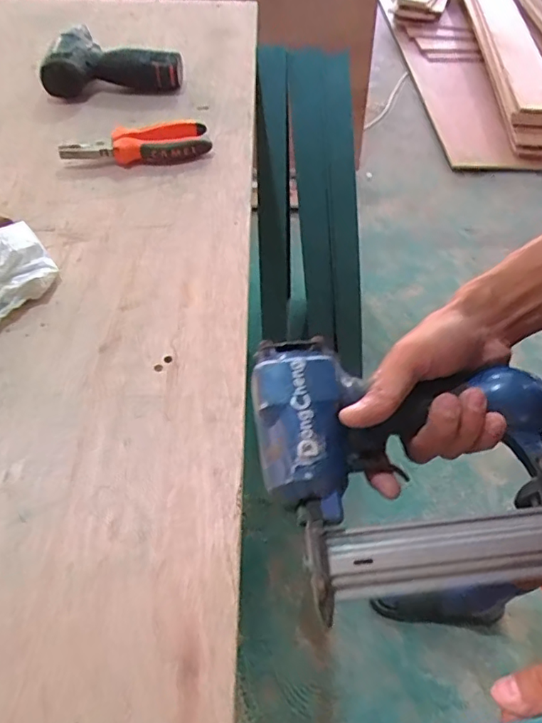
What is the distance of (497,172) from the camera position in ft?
6.513

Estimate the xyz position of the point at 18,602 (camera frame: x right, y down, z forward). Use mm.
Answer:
(-158, 151, 329)

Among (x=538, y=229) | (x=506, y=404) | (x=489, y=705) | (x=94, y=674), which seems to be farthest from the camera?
(x=538, y=229)

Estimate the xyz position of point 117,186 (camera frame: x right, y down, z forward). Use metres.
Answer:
(-0.180, -0.206, 0.614)

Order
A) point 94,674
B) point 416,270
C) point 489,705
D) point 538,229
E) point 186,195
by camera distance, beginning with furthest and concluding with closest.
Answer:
point 538,229, point 416,270, point 489,705, point 186,195, point 94,674

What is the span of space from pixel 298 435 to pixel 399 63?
2569mm

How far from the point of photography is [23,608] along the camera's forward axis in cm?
32.7

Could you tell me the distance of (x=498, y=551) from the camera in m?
0.304

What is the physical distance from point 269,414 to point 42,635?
19.2cm

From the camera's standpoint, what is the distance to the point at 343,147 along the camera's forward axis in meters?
0.898

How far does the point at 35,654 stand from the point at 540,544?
1.000 ft

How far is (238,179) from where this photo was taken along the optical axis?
2.013 feet

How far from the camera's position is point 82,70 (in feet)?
2.371

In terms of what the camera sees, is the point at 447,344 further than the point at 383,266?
No

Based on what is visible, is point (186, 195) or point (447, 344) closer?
point (447, 344)

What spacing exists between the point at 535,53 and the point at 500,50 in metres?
0.196

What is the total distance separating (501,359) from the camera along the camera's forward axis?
1.216 feet

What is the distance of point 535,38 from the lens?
7.195ft

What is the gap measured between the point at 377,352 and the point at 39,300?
1266mm

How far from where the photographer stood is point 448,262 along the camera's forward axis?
5.384 ft

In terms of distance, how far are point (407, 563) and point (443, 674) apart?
874 millimetres

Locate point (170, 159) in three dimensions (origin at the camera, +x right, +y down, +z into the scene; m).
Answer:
(-0.121, -0.242, 0.629)

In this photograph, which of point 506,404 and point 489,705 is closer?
point 506,404
